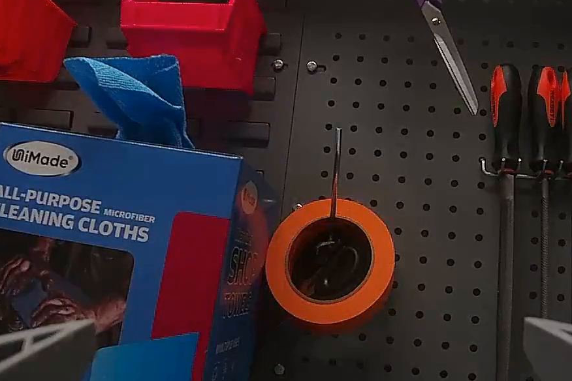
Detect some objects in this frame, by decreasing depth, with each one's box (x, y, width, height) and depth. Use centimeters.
- screwdriver: [528, 66, 34, 253]; 59.0 cm
- orange tape roll: [265, 199, 130, 134]; 56.6 cm
- blue cloth: [63, 55, 131, 94]; 45.2 cm

